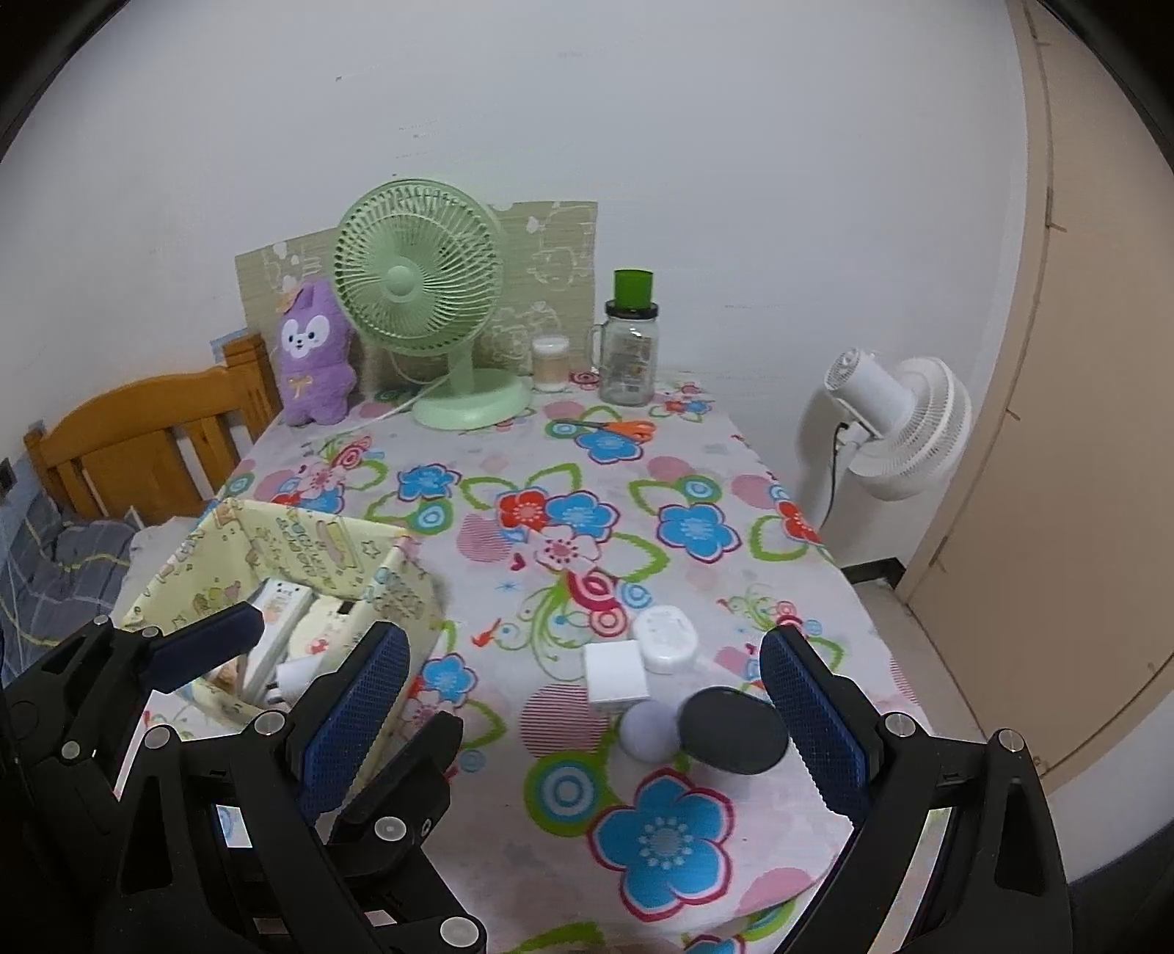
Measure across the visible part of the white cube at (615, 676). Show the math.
Physical span ≈ 3.7 cm
Edges: (586, 680), (644, 673)
Span in the image = √((644 − 586)² + (680 − 673)²) = 58 px
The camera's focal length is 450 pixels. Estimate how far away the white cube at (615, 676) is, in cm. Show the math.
Distance = focal length × physical span / span in the image = 450 × 3.7 / 58 = 28.7 cm
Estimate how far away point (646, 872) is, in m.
0.189
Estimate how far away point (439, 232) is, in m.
0.390
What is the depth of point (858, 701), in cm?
7.3
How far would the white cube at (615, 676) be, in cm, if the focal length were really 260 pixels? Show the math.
Distance = focal length × physical span / span in the image = 260 × 3.7 / 58 = 16.6 cm
